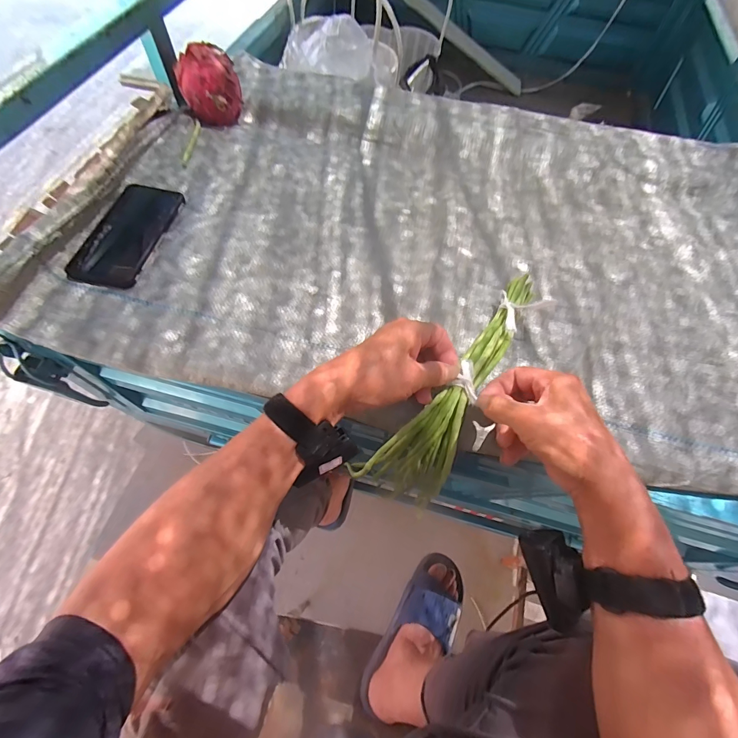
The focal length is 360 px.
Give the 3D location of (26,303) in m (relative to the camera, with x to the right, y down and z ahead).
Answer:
(-0.379, -0.073, 0.404)

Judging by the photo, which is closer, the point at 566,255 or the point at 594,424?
the point at 594,424

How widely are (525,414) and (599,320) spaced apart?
9.60 inches

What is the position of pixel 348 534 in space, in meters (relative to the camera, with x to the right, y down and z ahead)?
(-0.060, 0.475, 1.050)

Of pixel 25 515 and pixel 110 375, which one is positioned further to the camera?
pixel 25 515

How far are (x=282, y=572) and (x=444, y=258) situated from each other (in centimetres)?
101.9

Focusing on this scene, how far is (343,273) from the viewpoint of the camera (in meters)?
0.478

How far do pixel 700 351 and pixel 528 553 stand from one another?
340 millimetres

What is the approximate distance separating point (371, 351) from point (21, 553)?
4.408ft

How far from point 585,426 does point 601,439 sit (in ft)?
0.044

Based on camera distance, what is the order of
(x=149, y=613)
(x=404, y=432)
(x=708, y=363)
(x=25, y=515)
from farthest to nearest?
(x=25, y=515)
(x=708, y=363)
(x=404, y=432)
(x=149, y=613)

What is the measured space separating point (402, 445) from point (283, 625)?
51.4 cm

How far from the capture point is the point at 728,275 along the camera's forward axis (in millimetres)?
503

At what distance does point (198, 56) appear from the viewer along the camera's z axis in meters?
0.561

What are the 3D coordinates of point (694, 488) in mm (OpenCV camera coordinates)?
(326, 119, 366)

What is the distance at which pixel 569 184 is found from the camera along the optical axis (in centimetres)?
59.2

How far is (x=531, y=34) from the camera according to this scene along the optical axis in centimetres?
124.2

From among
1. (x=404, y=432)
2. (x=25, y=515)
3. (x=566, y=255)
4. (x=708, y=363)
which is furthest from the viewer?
(x=25, y=515)

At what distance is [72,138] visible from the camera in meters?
2.008

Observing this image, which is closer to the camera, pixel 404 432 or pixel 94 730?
pixel 94 730

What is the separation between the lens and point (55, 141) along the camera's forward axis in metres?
1.915

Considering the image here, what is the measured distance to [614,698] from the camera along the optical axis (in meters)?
0.240

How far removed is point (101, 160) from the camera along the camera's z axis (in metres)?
0.489
